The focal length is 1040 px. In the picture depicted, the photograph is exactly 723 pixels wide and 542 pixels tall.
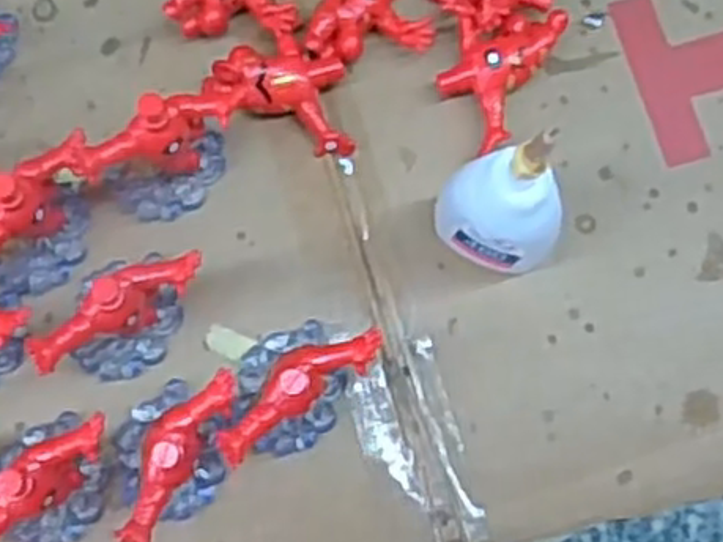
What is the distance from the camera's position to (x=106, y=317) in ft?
0.894

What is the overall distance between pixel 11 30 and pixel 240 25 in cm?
7.3

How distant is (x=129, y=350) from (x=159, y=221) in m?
0.042

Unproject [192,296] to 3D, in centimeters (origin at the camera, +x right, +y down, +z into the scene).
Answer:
(-5.1, 0.8, 31.4)

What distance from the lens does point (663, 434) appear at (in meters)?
0.310

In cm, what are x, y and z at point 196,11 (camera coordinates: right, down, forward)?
(-5.1, -8.0, 32.2)

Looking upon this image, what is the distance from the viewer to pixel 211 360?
0.311 m

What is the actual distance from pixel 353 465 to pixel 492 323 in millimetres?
60

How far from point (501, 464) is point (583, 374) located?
0.037 m

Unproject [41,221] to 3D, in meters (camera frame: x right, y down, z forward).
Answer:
(-0.089, -0.014, 0.289)

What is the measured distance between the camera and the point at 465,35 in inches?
12.71

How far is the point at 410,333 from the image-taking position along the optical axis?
31.5 centimetres

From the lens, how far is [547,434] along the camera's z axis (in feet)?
1.012

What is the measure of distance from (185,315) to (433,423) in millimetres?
81

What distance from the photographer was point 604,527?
0.308 m

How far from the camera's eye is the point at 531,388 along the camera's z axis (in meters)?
0.311

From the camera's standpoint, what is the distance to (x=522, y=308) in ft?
1.037

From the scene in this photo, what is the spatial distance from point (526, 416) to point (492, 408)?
0.011 m
